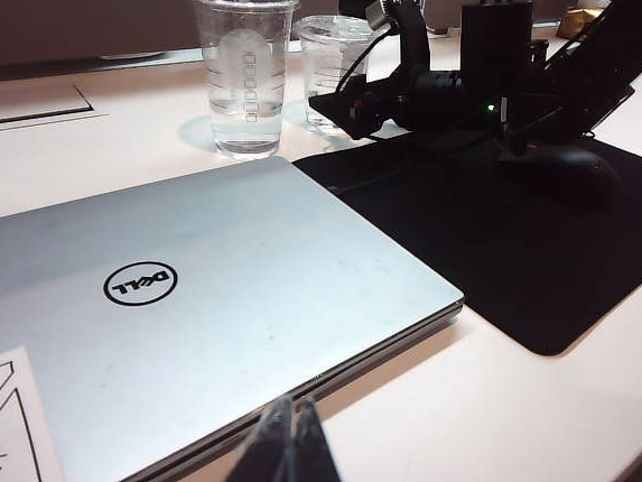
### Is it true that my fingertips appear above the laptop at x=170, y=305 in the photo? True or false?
False.

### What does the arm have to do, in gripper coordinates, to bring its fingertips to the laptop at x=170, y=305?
Left 0.091 m, then down 0.106 m, then forward 0.162 m.

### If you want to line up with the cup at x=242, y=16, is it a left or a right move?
Left.

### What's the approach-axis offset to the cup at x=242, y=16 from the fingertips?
0.375 m.

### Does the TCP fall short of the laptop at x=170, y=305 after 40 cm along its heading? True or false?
False.

